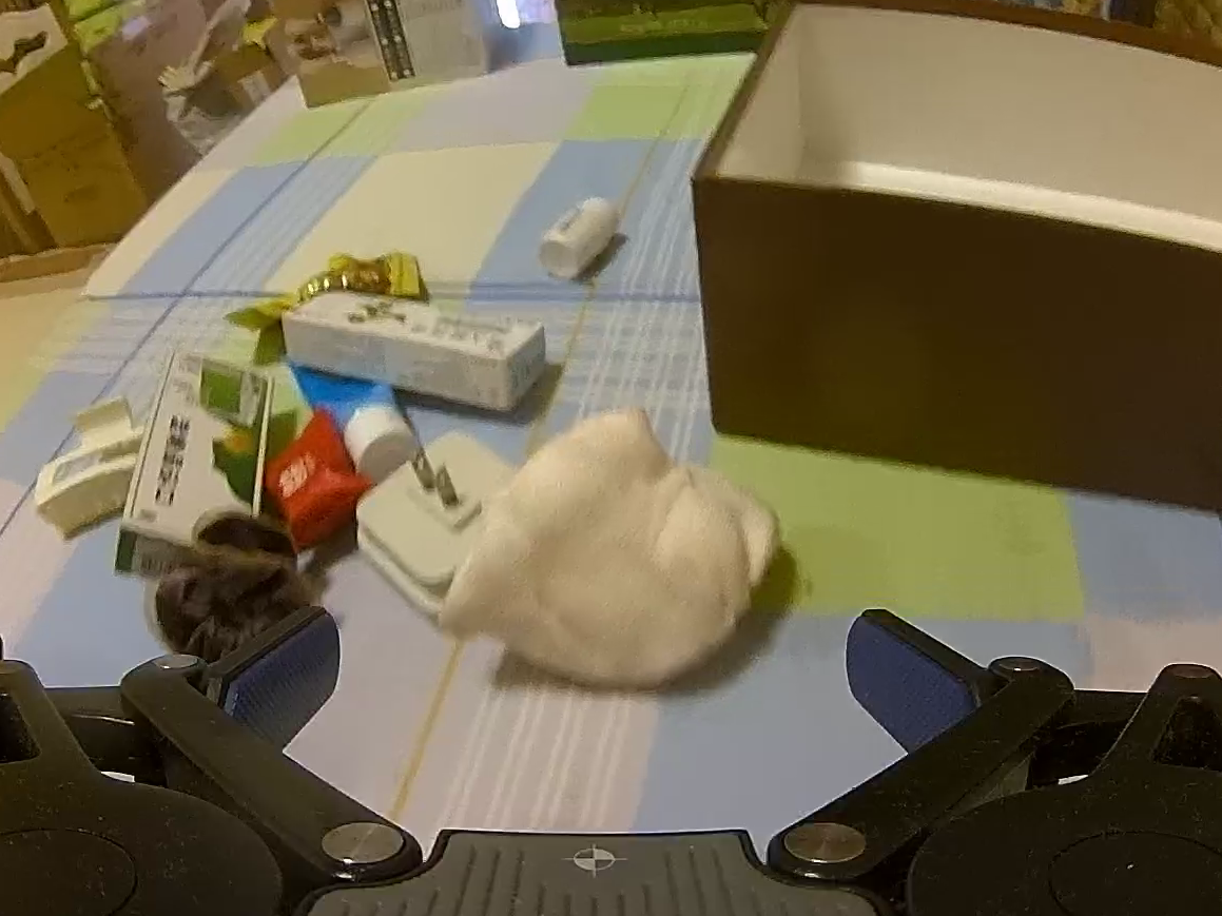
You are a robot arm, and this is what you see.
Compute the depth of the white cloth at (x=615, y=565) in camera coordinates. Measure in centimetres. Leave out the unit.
23.0

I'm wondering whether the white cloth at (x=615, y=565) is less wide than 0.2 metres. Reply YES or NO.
YES.

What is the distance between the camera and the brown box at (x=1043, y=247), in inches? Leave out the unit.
8.2

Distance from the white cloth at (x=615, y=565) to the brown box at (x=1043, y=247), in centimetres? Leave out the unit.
16.4

